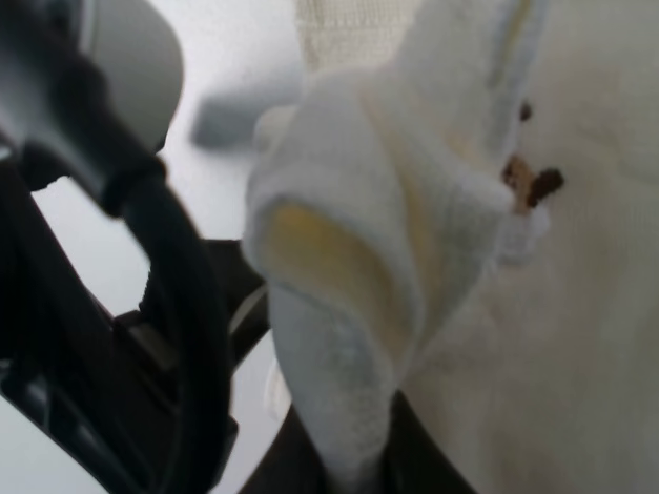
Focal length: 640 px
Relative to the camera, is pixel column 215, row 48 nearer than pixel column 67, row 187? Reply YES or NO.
YES.
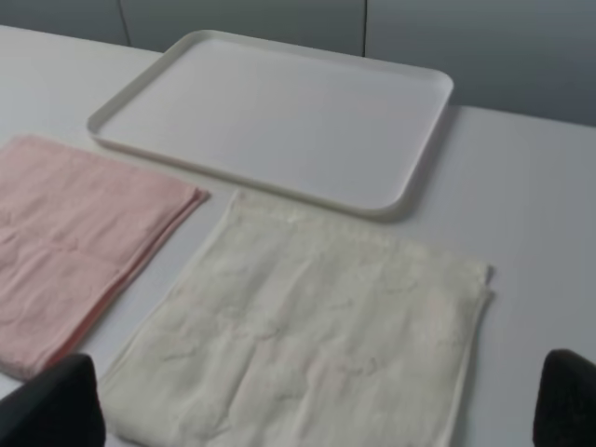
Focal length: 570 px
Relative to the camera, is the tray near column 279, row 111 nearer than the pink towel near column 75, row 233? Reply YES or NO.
NO.
